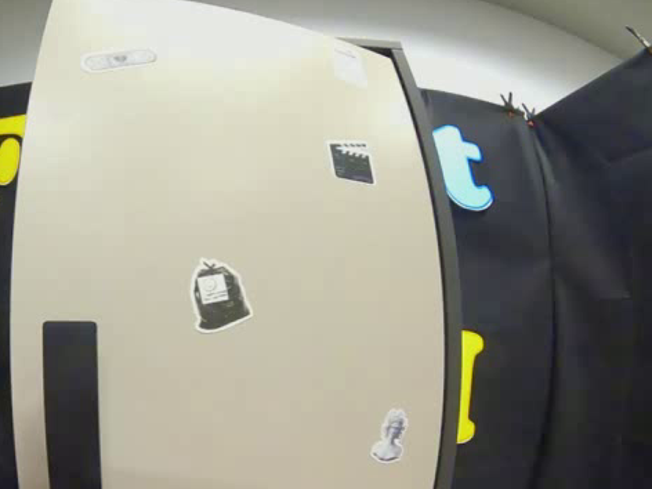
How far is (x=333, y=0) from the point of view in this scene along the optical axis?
1479mm

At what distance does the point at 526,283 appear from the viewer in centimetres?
114.9

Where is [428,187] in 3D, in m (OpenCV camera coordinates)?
(0.109, -0.069, 0.453)

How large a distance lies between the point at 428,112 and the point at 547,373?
0.867 m

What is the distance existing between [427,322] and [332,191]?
0.157 m

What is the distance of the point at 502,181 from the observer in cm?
122.6

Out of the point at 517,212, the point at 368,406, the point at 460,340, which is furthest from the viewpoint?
the point at 517,212

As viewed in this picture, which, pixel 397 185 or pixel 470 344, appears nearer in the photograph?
pixel 397 185

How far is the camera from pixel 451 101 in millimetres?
1285

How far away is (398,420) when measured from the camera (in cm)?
36.4

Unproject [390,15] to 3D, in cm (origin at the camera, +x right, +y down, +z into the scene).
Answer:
(32.3, -97.2, 147.7)

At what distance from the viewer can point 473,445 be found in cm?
99.1

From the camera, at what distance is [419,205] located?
1.416 feet

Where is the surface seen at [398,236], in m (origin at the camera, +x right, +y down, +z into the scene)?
(0.068, -0.009, 0.412)

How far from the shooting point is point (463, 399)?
3.323 feet

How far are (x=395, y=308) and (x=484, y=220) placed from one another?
0.875 meters

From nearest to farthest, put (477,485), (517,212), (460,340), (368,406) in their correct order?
(368,406)
(460,340)
(477,485)
(517,212)

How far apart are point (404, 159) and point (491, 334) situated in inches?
31.51

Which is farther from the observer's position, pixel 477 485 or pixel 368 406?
pixel 477 485

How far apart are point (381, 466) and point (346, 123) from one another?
1.174 ft

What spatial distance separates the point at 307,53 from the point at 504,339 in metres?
0.941

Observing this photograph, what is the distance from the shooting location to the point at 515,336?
1.096 m
